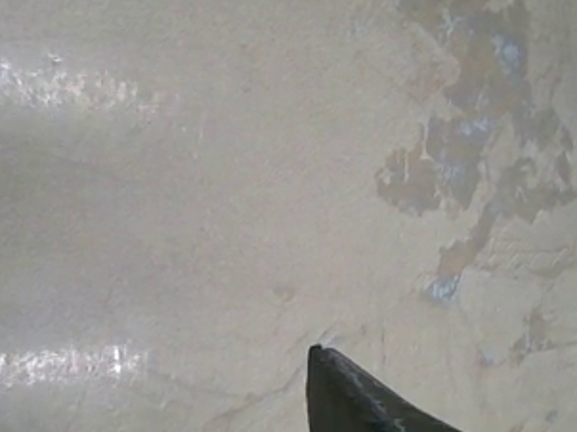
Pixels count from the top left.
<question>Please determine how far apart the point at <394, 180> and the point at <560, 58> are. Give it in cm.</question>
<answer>About 11.3cm.</answer>
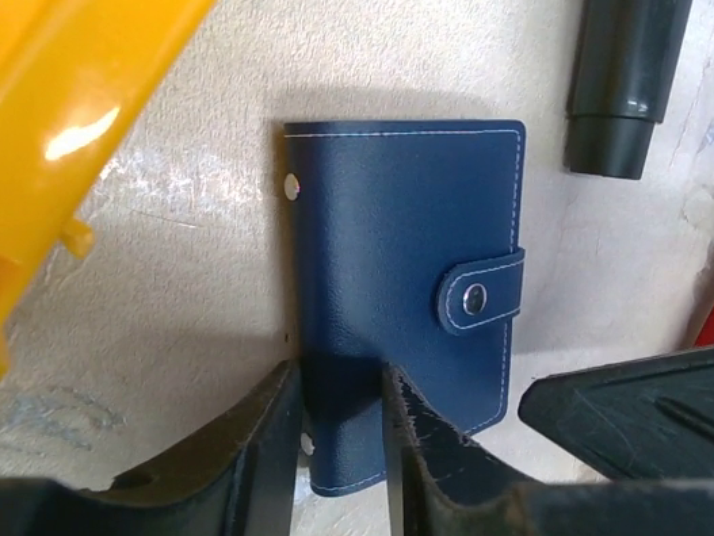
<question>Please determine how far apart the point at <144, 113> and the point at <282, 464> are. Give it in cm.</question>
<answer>About 8.3cm.</answer>
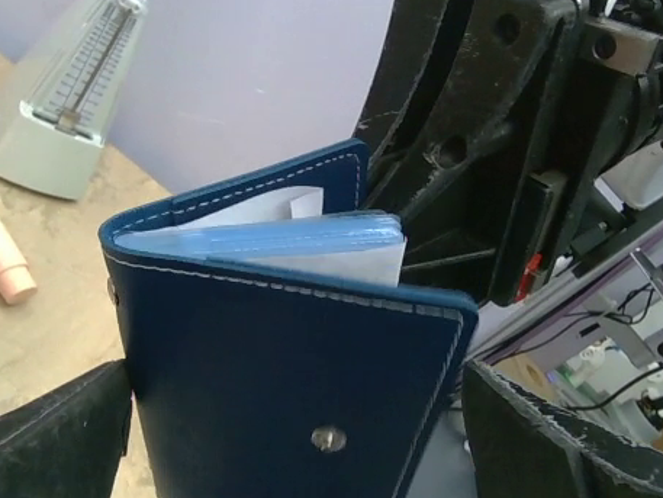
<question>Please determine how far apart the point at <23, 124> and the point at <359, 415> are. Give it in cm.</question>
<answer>About 49.1cm.</answer>
